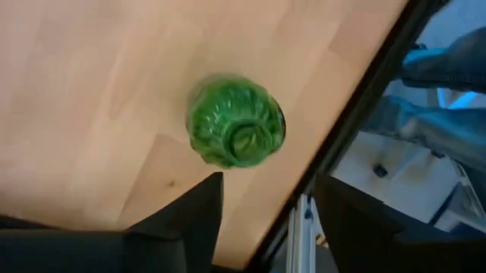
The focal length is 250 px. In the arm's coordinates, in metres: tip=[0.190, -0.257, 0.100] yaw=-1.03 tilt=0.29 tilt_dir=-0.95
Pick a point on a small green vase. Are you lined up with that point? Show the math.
Small green vase: pixel (236, 130)
Spot straight below the gripper: (241, 148)
Gap right in the image ≈ -0.003 m
Gap up in the image ≈ 0.011 m
Image right, in the arm's axes = (cos(yaw), sin(yaw)) = (cos(-1.03), sin(-1.03)) = (0.515, -0.857)
Image up, in the arm's axes = (-sin(yaw), cos(yaw)) = (0.857, 0.515)
Move = gap right × image right + gap up × image up = -0.003 × (0.515, -0.857) + 0.011 × (0.857, 0.515) = (0.008, 0.008) m
Target = tip + move = (0.190, -0.257) + (0.008, 0.008) = (0.198, -0.249) m
Length of the move = √(0.008² + 0.008²) = 0.011 m
Lined up (within 0.02 m)? 0.011 < 0.02, so yes
